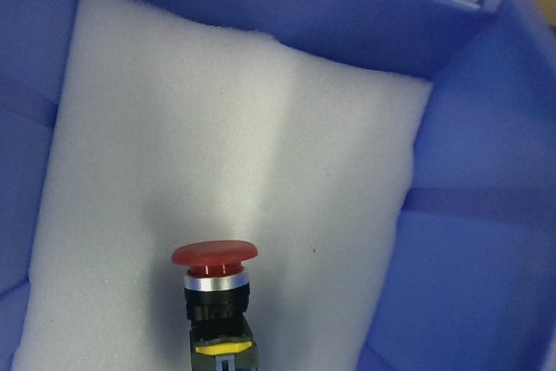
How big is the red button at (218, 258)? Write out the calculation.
Actual span ≈ 3.7 cm
Opposite edges: (173, 261), (255, 256)
Span in pixels = √((255 - 173)² + (261 - 256)²) = 82 px
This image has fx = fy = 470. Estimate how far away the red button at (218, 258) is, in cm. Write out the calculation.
Distance = focal length × actual span / span in pixels = 470 × 3.7 / 82 = 21.2 cm
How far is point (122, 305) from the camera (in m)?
0.240
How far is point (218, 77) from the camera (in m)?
0.233
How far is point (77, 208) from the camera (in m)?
0.232
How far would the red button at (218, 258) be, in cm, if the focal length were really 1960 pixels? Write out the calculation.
Distance = focal length × actual span / span in pixels = 1960 × 3.7 / 82 = 88.4 cm
